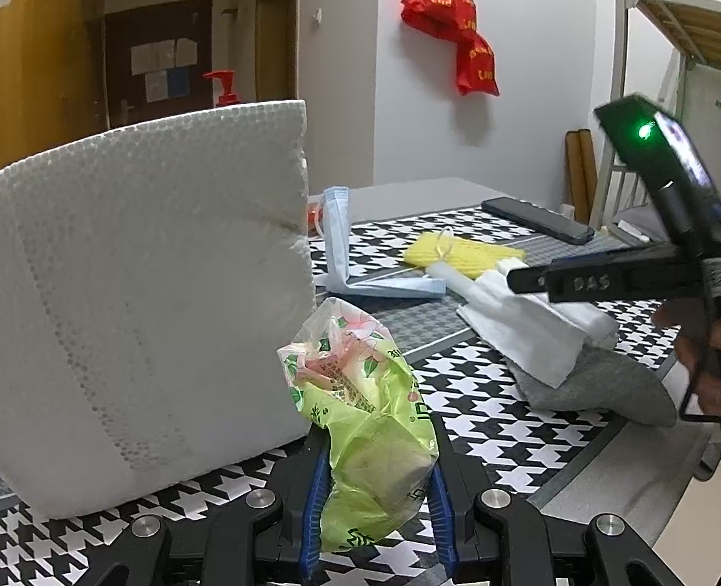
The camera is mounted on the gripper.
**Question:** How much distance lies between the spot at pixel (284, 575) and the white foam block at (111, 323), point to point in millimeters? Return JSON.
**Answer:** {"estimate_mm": 101}

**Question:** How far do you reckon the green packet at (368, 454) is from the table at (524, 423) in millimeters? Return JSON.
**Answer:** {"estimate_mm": 149}

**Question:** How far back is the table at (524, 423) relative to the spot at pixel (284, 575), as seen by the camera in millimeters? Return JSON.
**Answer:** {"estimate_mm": 139}

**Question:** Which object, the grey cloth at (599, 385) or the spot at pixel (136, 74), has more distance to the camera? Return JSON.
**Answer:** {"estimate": "spot at pixel (136, 74)"}

